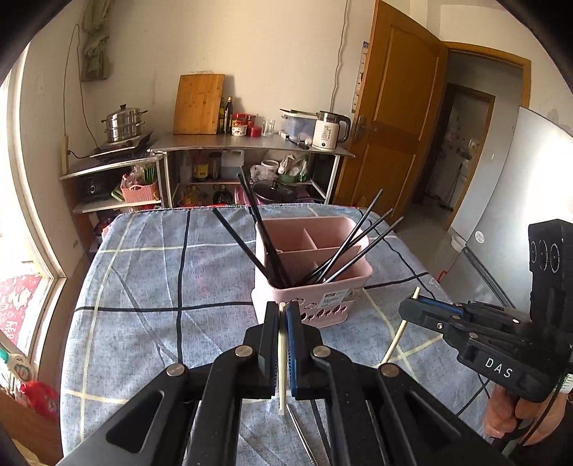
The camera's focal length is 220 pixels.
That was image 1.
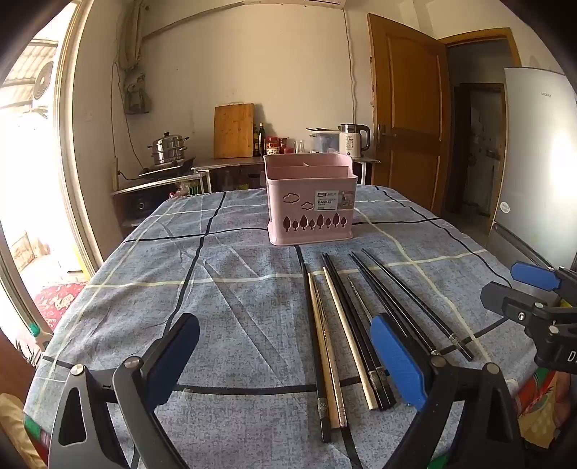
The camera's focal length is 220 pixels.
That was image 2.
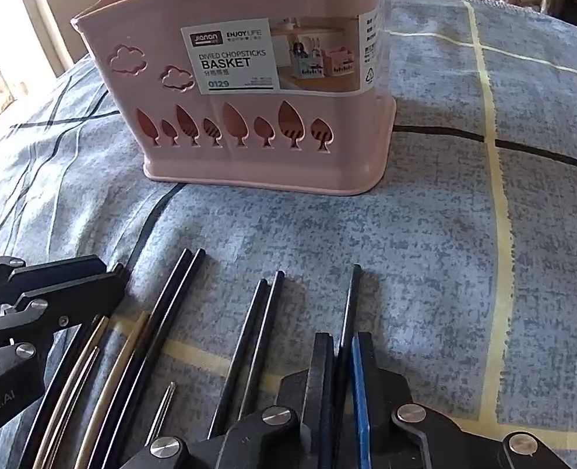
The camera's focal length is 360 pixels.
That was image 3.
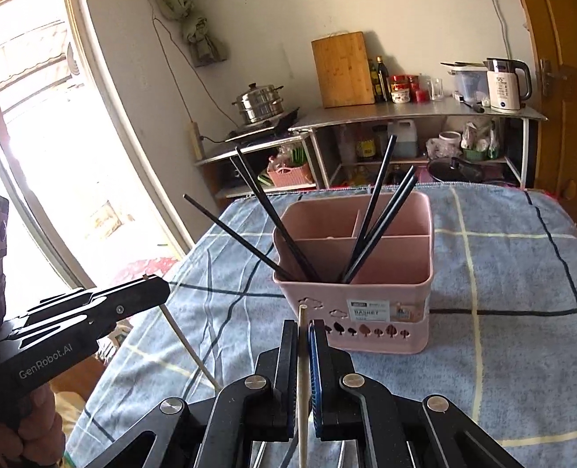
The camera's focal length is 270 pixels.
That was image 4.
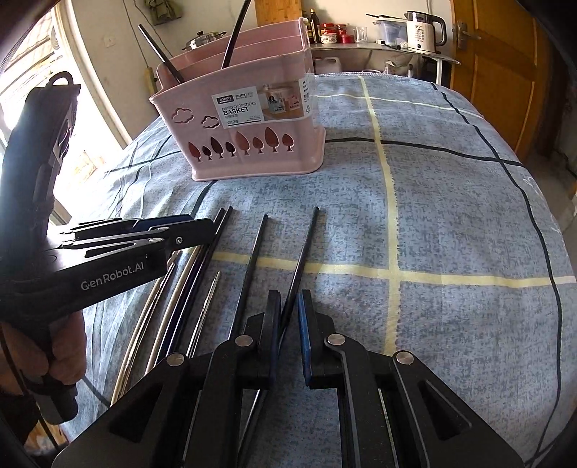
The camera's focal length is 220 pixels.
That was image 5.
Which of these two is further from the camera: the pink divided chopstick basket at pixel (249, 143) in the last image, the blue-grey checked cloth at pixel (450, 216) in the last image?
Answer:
pink divided chopstick basket
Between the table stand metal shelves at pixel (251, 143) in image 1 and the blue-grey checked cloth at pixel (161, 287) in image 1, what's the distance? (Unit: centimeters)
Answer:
105
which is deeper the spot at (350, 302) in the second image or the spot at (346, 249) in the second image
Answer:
spot at (346, 249) in the second image
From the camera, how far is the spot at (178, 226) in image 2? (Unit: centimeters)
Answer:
45
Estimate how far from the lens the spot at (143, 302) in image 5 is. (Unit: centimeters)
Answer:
15
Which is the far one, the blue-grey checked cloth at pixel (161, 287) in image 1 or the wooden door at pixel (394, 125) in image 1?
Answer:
wooden door
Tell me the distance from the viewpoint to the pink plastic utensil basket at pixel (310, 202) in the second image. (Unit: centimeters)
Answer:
34
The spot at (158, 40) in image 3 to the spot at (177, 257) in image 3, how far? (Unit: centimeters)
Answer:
10
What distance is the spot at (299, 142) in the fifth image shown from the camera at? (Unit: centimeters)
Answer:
18
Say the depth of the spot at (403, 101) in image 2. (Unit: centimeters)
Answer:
117
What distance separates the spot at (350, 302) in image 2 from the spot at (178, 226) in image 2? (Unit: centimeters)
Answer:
39
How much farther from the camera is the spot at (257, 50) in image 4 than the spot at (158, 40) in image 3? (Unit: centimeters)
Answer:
131
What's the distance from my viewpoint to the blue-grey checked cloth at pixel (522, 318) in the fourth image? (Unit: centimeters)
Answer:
21
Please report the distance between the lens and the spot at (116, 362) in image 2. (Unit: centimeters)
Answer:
16
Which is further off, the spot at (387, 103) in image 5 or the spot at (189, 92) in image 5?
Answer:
spot at (387, 103) in image 5
